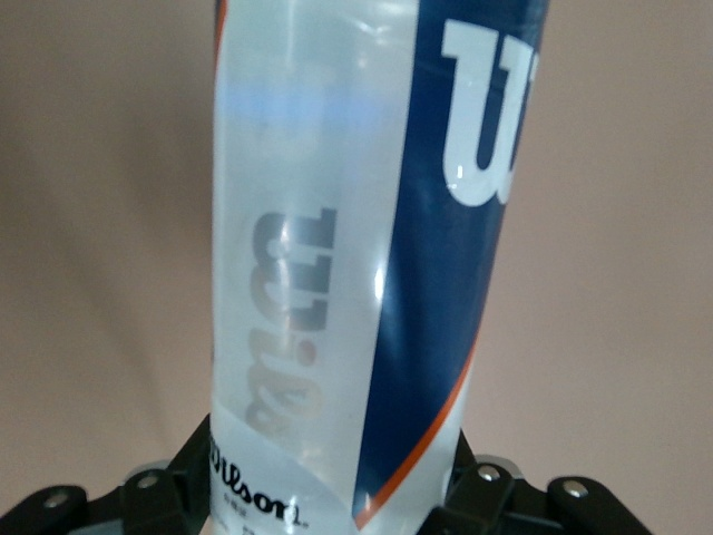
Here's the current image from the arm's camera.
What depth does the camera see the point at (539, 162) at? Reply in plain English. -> Estimated at 260 mm.
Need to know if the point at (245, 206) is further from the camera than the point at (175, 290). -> no
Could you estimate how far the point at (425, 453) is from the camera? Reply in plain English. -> 108 mm.
